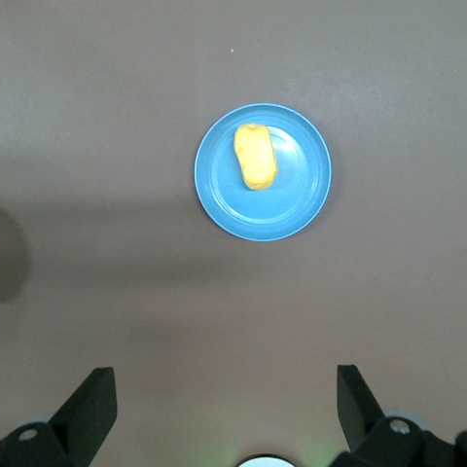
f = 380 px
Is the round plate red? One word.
Blue
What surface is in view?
It is a plain, smooth grey-brown surface.
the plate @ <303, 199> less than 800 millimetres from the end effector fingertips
Yep
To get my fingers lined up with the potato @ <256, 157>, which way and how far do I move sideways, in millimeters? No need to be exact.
21 millimetres right
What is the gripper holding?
Nothing
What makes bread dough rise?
Usually yeast
